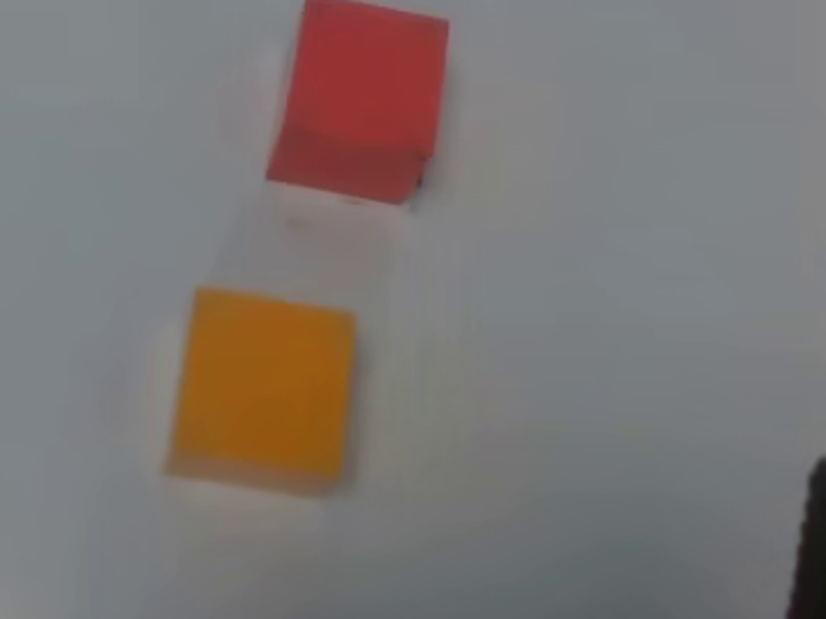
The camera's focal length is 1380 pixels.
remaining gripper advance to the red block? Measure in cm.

23.6cm

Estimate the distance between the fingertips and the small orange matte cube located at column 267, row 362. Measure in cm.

20.8cm

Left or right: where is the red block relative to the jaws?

right

